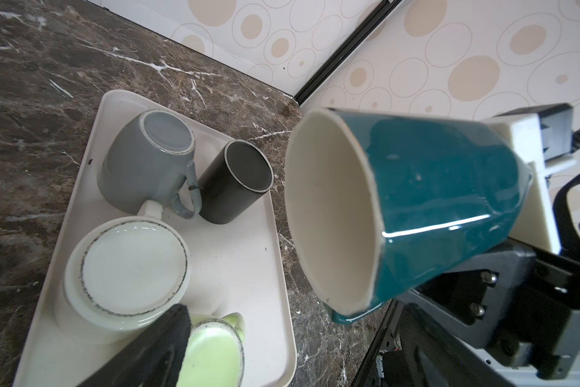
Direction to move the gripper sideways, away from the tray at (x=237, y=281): right.
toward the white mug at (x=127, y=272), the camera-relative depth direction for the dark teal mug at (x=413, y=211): farther
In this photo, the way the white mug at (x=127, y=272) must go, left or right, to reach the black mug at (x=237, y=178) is right.
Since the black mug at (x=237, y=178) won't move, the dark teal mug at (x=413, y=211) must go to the left in the image to meet it.
